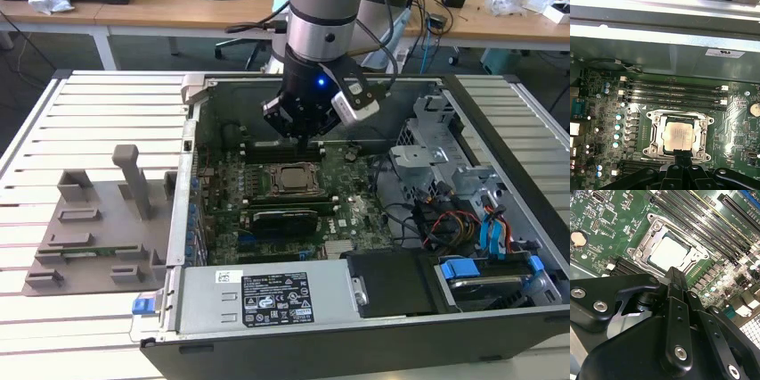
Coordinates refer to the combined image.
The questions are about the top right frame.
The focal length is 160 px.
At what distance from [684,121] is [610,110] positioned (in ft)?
0.385

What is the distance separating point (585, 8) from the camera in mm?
99

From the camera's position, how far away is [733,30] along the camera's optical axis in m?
0.092

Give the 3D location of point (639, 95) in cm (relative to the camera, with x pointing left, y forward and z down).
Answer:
(3.9, 24.6, 0.0)

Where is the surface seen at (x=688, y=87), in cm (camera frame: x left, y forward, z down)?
(-3.7, 24.2, -1.1)

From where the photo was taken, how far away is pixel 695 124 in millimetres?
233

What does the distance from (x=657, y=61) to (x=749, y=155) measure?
0.186m

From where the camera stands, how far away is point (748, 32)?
0.092m

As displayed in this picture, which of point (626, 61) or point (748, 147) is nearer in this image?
point (626, 61)

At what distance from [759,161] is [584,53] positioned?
28.5 cm

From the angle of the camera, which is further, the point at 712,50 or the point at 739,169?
the point at 739,169

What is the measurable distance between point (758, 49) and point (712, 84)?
14.9 centimetres

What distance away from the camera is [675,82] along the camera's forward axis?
24.3 centimetres

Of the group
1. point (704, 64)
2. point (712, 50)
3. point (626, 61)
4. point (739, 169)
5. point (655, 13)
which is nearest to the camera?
point (655, 13)

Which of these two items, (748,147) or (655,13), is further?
(748,147)

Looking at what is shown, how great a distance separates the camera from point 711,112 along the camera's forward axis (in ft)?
0.783

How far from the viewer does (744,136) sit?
23.3 centimetres

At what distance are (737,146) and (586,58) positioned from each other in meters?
0.246

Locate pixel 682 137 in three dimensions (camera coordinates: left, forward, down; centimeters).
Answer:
(-2.7, 23.1, 6.3)

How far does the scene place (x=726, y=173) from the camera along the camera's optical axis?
0.102m

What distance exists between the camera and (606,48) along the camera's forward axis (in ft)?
0.539

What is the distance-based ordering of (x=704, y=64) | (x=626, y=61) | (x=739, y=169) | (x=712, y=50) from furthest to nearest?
(x=739, y=169)
(x=626, y=61)
(x=704, y=64)
(x=712, y=50)

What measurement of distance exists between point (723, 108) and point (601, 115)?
0.186m
